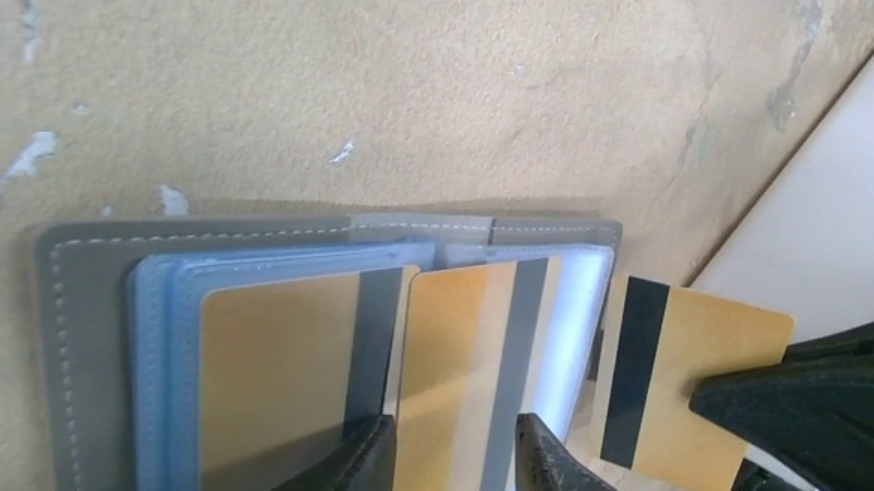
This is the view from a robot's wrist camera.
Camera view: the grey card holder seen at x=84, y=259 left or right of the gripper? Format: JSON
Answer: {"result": "left"}
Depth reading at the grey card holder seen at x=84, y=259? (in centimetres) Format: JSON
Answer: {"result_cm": 9.5}
